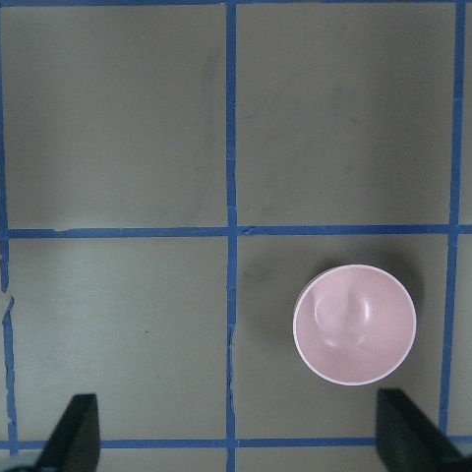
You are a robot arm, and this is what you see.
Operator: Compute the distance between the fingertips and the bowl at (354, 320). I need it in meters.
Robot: 0.364
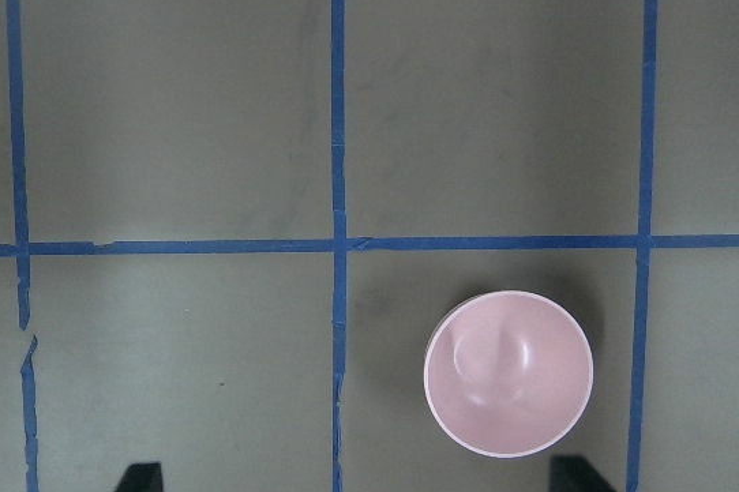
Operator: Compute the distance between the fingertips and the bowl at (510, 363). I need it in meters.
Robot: 0.364
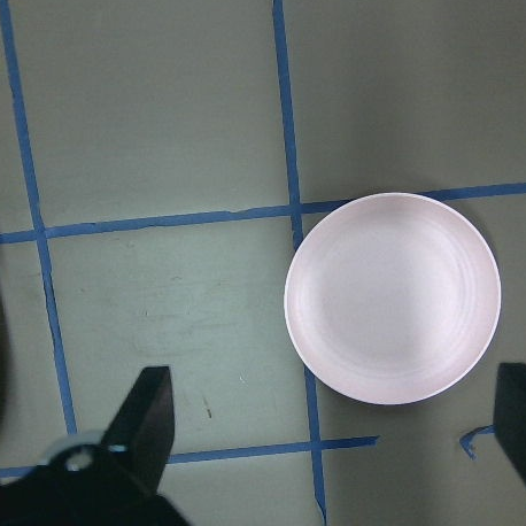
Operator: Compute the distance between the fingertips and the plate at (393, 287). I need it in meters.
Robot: 0.354
